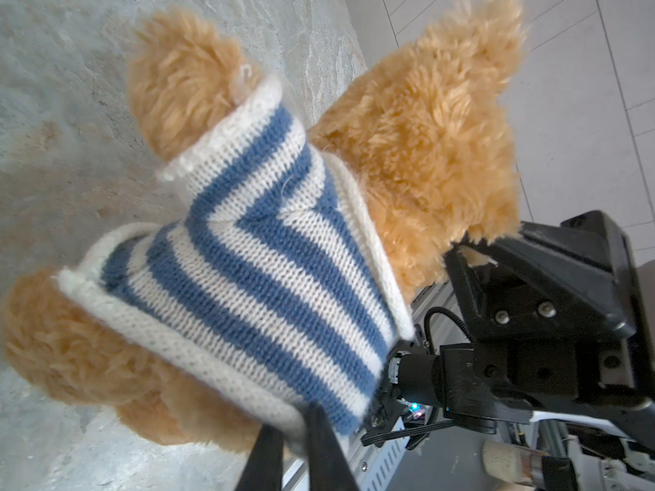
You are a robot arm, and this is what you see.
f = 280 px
Input: Of point <587, 179> and point <237, 261>, which is a longer way from the camera? Format: JSON
Output: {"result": "point <587, 179>"}
Input: What is the distance between the camera and point <164, 275>? Measure in mm. Format: JSON
Output: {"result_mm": 80}
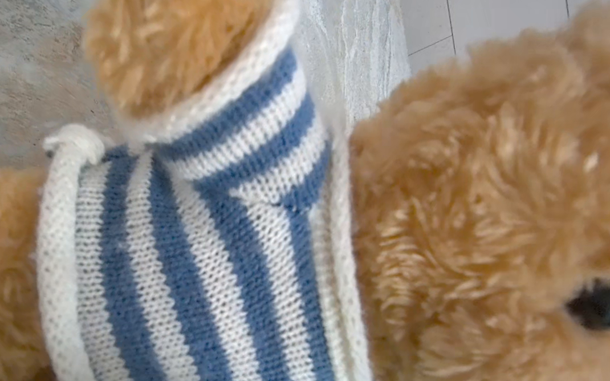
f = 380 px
Input: Of point <213, 62> and point <361, 236>, which is a longer way from the camera? Format: JSON
Output: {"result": "point <361, 236>"}
Input: What is the distance between the camera and point <224, 270>? Measure in mm. Format: JSON
Output: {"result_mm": 88}
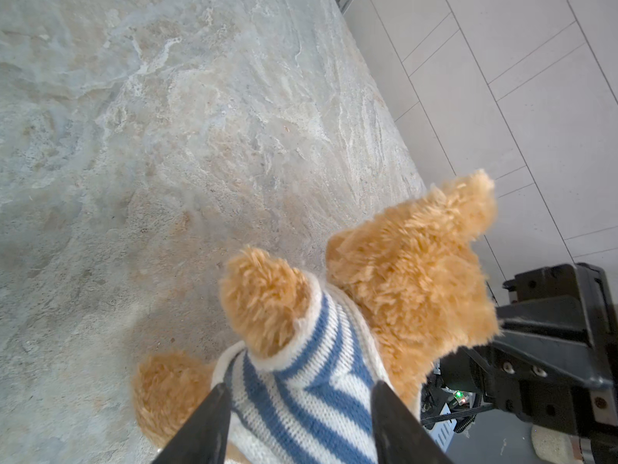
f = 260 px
Input: Of point <143, 38> and point <394, 150>, which is a longer way from the camera? Format: JSON
Output: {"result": "point <394, 150>"}
Input: What is the distance between the camera and point <119, 255>? Measure in mm. Format: JSON
Output: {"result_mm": 242}
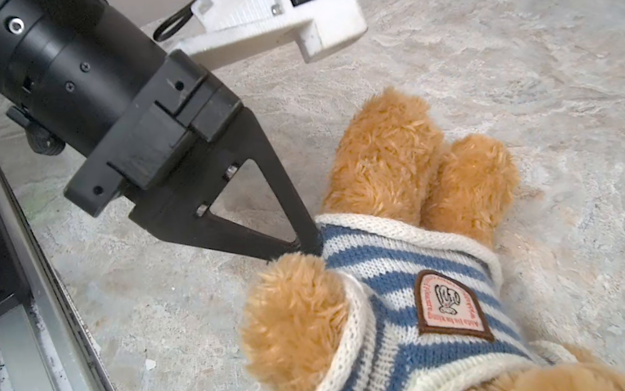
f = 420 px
Input: Of point <350, 338> and point <232, 109>, which is a longer way from the camera? Format: JSON
Output: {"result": "point <232, 109>"}
Input: What is the distance between the camera and point <530, 102>? Measure in mm. Format: JSON
Output: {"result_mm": 402}
